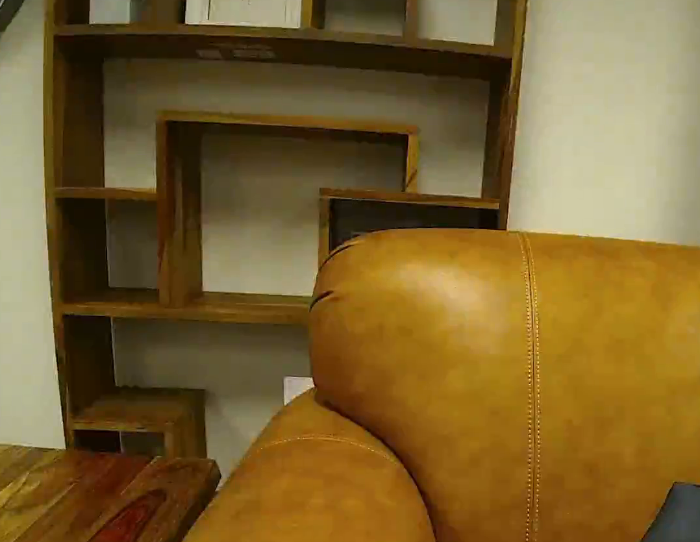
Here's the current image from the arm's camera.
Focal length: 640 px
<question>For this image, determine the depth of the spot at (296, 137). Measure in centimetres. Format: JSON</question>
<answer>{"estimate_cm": 181}</answer>
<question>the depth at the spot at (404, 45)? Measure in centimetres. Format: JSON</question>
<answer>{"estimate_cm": 151}</answer>
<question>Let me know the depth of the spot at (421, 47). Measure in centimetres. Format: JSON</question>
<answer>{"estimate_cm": 150}</answer>
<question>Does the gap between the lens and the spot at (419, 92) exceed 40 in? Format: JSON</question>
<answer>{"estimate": true}</answer>
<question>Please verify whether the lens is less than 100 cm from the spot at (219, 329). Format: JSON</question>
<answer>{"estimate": false}</answer>
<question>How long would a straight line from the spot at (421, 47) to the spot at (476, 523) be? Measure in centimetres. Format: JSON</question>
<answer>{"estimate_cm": 114}</answer>
